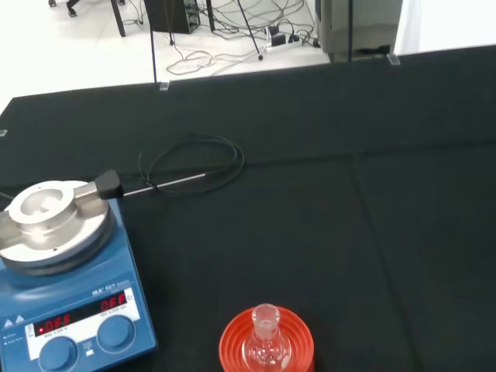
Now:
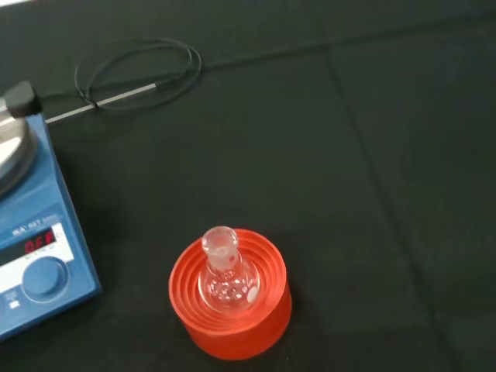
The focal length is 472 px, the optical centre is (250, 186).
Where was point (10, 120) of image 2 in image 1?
[98, 200]
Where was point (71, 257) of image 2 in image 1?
[138, 317]
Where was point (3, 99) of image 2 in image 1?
[94, 183]
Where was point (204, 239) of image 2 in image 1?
[253, 312]
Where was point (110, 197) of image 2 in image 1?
[165, 268]
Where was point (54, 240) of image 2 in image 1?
[125, 302]
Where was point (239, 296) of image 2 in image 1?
[273, 362]
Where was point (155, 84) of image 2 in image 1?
[205, 174]
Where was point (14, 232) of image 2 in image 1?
[93, 293]
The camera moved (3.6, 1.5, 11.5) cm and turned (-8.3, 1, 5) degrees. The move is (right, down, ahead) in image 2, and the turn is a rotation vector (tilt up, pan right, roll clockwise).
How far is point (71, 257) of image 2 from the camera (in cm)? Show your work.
In image 1: (138, 317)
Lens distortion: small
Without the rotation = (138, 317) rotated by (8.3, -1, -5) degrees = (141, 255)
Disparity in x = 141 − 71 = 70 px
Pixels from centre = 141 − 250 = -109 px
Depth = (focal length × move right − pixels from centre × move ahead) ÷ disparity = (472 × 3.6 − (-109) × 11.5) ÷ 70 = (1699.2 − (-1253.5)) ÷ 70 = 2952.7 ÷ 70 = 42.2 cm
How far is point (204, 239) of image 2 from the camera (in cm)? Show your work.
In image 1: (253, 312)
Lens distortion: small
Without the rotation = (253, 312) rotated by (8.3, -1, -5) degrees = (253, 241)
Disparity in x = 253 − 204 = 49 px
Pixels from centre = 253 − 250 = 3 px
Depth = (focal length × move right − pixels from centre × move ahead) ÷ disparity = (472 × 3.6 − 3 × 11.5) ÷ 49 = (1699.2 − 34.5) ÷ 49 = 1664.7 ÷ 49 = 34.0 cm
